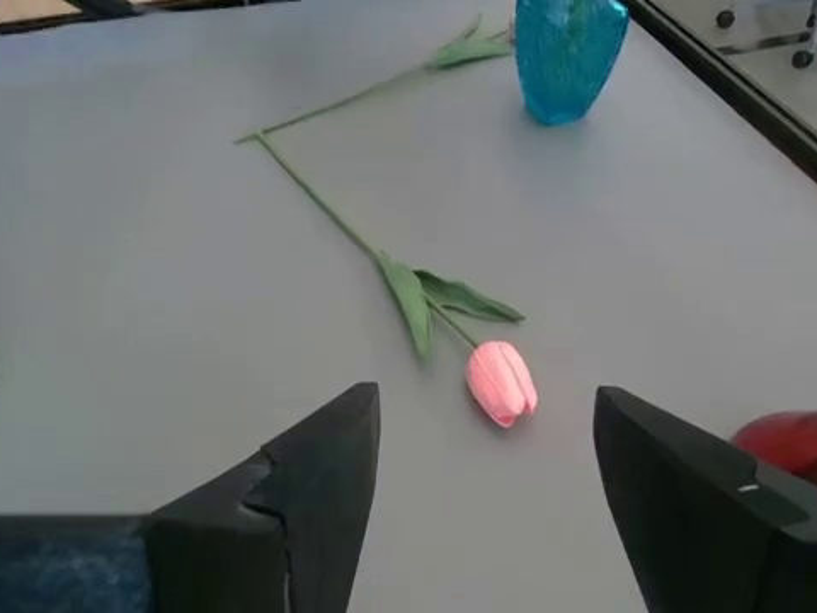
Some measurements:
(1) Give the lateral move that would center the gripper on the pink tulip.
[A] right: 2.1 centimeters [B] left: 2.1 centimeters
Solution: A
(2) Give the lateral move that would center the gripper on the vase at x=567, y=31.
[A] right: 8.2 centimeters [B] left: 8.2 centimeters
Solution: A
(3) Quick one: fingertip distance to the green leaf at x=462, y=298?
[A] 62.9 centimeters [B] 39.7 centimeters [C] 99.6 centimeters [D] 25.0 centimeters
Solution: D
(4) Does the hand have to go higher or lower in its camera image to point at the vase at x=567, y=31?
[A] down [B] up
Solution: B
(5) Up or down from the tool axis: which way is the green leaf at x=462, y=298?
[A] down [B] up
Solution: A
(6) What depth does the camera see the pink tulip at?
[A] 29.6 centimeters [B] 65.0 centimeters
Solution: A
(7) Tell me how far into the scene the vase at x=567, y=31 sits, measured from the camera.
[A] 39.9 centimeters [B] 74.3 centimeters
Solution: A
